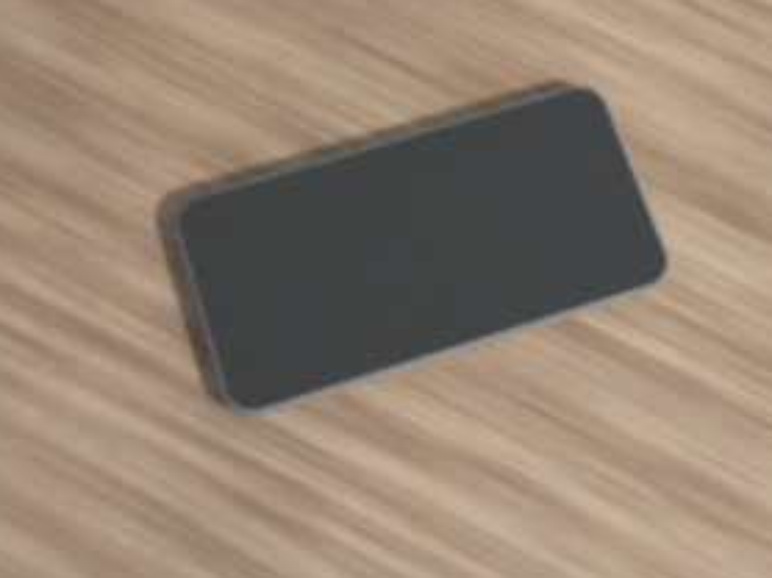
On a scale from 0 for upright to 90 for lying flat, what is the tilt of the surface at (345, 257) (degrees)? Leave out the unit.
90
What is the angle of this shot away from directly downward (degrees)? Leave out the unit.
12
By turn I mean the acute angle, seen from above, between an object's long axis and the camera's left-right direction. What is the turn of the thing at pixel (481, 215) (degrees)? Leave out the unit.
18
